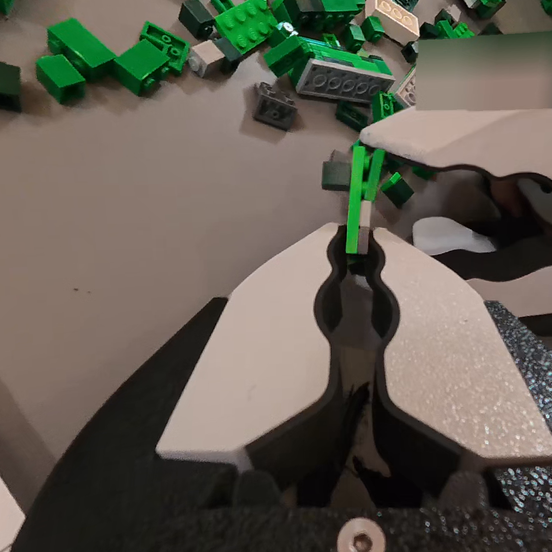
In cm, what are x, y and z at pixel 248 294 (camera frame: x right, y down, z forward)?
(-0.5, 0.4, 10.0)

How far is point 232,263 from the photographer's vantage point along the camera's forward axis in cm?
14.5

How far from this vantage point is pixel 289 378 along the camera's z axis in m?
0.078

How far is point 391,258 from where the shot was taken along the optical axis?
0.106 metres

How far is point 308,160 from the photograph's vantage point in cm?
17.3

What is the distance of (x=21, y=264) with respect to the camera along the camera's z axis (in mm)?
122

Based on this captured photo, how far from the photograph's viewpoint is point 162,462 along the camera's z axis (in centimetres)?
6.9

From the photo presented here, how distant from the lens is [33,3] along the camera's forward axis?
146 mm

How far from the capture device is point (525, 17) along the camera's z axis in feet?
1.100

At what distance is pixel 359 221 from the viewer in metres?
0.117

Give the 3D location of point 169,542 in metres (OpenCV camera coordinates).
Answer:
(-0.012, 0.032, 0.054)

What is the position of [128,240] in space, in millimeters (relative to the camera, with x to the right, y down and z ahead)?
(-41, -11, 134)
